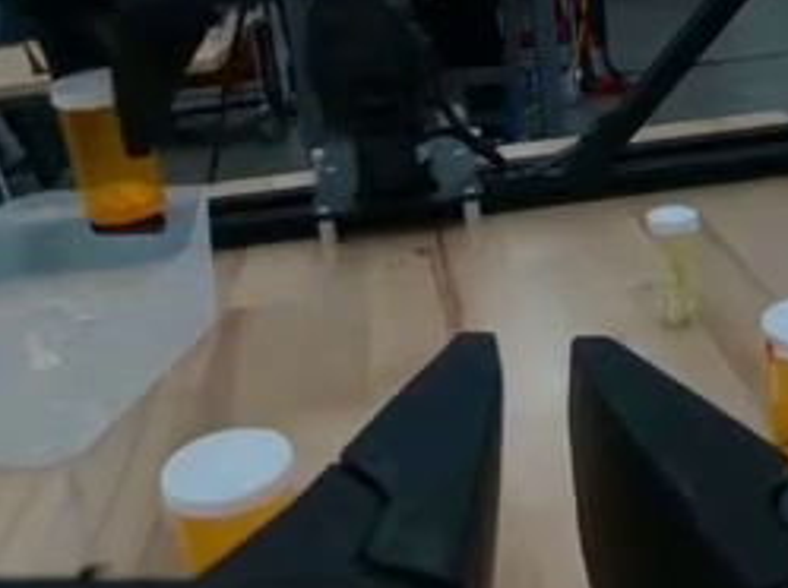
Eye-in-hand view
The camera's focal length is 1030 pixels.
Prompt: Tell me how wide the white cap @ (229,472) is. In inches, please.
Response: About 1.8 in, judging by the image.

